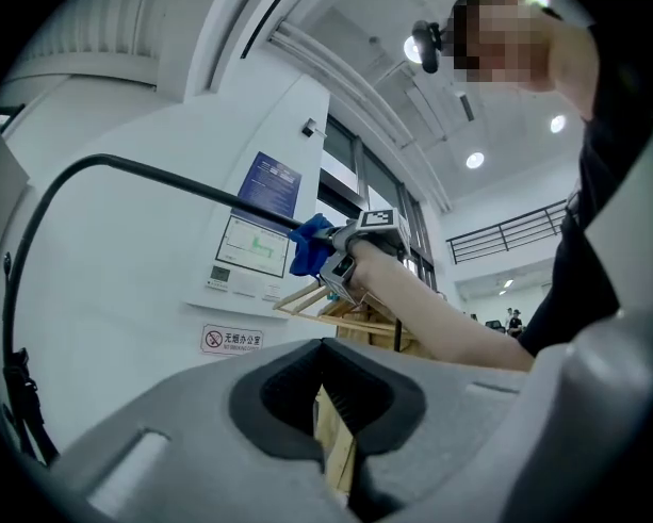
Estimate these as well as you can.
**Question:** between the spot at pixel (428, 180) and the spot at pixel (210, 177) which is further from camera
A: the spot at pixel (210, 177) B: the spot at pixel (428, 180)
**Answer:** B

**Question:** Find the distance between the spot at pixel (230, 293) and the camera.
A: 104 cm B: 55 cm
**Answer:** B

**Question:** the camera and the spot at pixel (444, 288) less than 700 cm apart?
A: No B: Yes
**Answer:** B

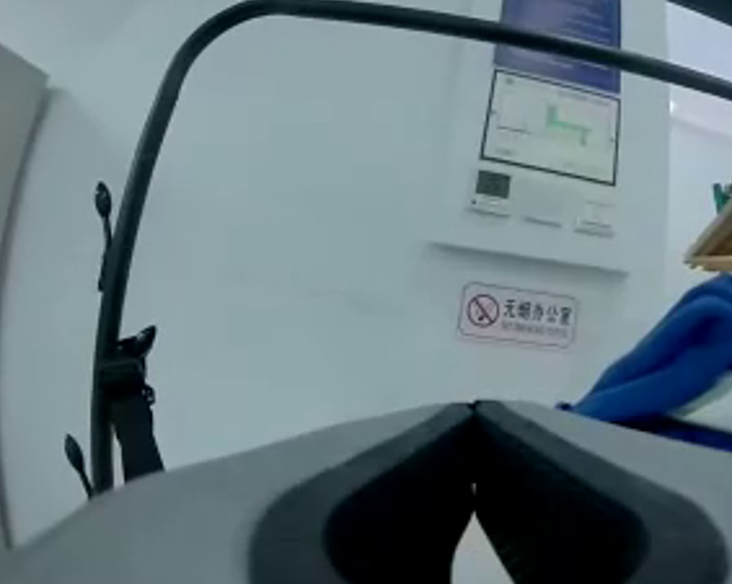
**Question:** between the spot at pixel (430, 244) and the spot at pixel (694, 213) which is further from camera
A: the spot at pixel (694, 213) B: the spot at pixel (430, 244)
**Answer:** A

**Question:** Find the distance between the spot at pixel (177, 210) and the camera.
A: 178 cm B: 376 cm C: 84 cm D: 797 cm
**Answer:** C

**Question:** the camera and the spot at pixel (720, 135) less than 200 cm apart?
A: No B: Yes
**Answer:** B

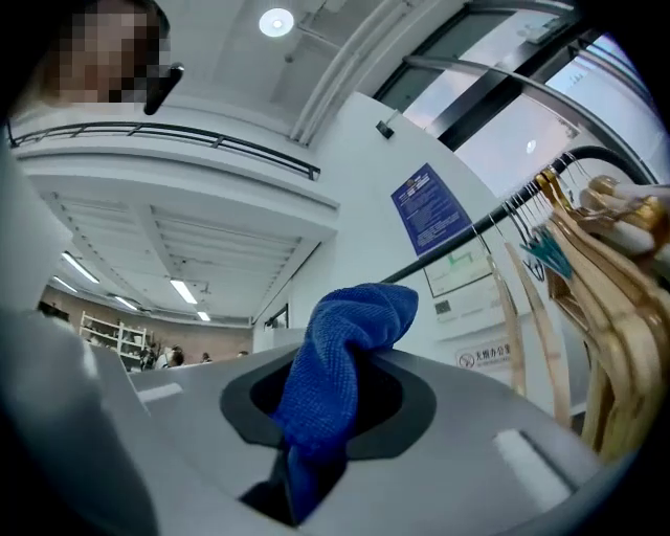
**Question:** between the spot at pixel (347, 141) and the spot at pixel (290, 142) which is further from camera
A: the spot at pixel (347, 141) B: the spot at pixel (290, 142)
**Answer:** B

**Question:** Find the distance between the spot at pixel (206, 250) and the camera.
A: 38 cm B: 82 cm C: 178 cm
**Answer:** C

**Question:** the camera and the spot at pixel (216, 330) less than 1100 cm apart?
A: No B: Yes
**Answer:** B

